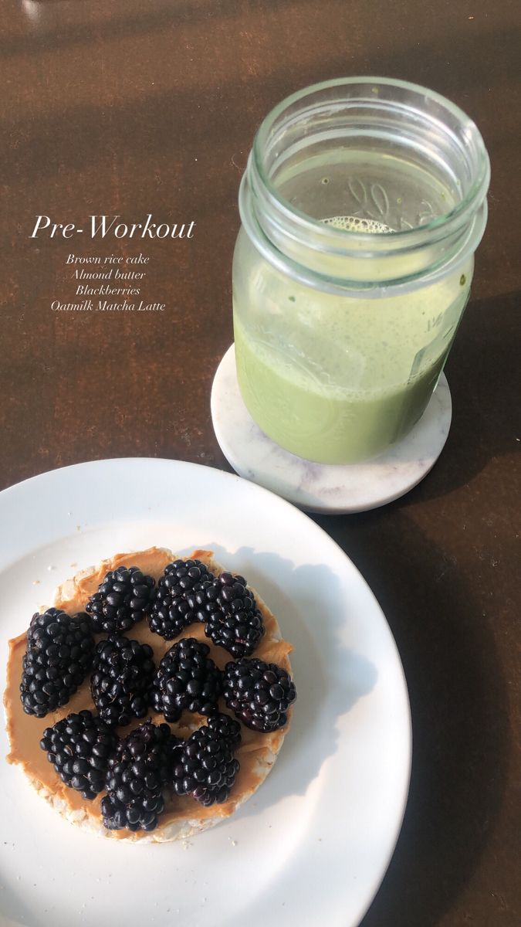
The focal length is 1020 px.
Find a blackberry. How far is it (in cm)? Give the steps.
Pixel: (138, 778)
Edges: (120, 829), (157, 724)
Apparent span = sqrt((157 - 120)^2 + (829 - 724)^2) = 111 px
Real span ≈ 3.8 cm
Distance = focal length * real span / apparent span = 1020 * 3.8 / 111 = 34.9 cm
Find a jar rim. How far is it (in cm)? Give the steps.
Pixel: (371, 236)
Edges: (252, 153), (489, 173)
Apparent span = sqrt((489 - 252)^2 + (173 - 153)^2) = 238 px
Real span ≈ 7.5 cm
Distance = focal length * real span / apparent span = 1020 * 7.5 / 238 = 32.1 cm
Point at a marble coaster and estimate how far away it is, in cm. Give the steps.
Pixel: (324, 477)
Edges: (217, 439), (428, 469)
Apparent span = sqrt((428 - 217)^2 + (469 - 439)^2) = 213 px
Real span ≈ 8.7 cm
Distance = focal length * real span / apparent span = 1020 * 8.7 / 213 = 41.7 cm
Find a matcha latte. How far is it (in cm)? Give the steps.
Pixel: (340, 357)
Edges: (238, 366), (448, 346)
Apparent span = sqrt((448 - 238)^2 + (366 - 346)^2) = 211 px
Real span ≈ 7.5 cm
Distance = focal length * real span / apparent span = 1020 * 7.5 / 211 = 36.3 cm
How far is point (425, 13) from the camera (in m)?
0.544
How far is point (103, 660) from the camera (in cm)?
36.9
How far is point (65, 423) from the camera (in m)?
0.440
